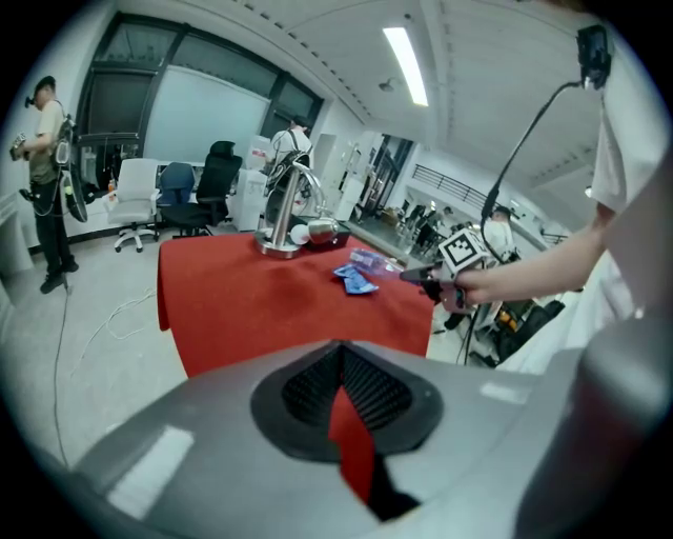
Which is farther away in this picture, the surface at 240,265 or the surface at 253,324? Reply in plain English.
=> The surface at 240,265, by depth.
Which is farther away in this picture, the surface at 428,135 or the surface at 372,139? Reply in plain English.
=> The surface at 372,139, by depth.
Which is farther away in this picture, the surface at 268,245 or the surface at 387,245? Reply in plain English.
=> The surface at 387,245, by depth.
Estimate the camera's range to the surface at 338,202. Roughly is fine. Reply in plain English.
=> Maybe 11 ft.
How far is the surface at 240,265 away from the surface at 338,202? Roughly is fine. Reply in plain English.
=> ~11 ft
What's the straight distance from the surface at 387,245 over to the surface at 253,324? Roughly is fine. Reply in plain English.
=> I get 12 ft.
